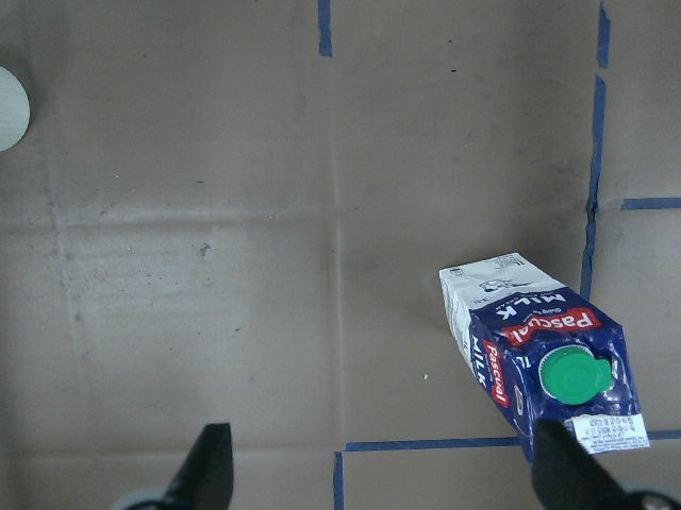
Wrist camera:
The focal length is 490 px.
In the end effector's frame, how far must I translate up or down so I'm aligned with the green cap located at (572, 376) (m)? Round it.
0.02 meters down

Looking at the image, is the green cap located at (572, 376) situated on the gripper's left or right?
right

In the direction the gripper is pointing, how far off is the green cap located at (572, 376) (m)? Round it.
approximately 0.11 meters

